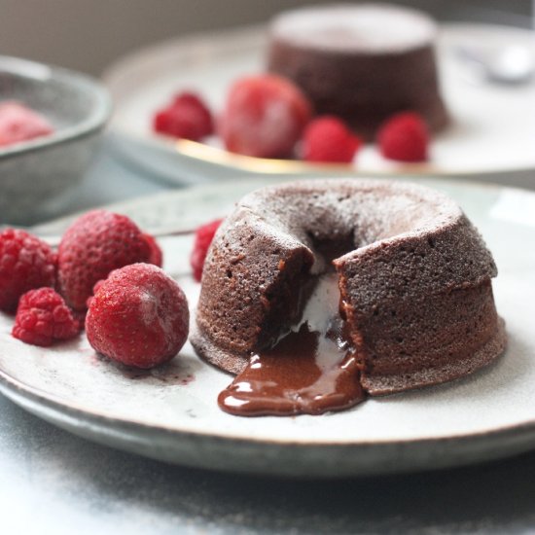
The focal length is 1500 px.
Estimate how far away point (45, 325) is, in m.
0.376
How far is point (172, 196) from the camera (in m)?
0.468
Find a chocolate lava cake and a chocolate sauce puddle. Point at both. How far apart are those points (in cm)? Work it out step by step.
Chocolate lava cake: at (373, 272), depth ≈ 35.9 cm
Chocolate sauce puddle: at (300, 373), depth ≈ 35.7 cm
Offset across the image ≈ 3.0 cm
Depth offset = 35.9 - 35.7 = 0.2 cm
Total distance = sqrt(offset across the image^2 + depth offset^2) = sqrt(3.0^2 + 0.2^2) = 3.0 cm
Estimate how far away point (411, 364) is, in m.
0.361
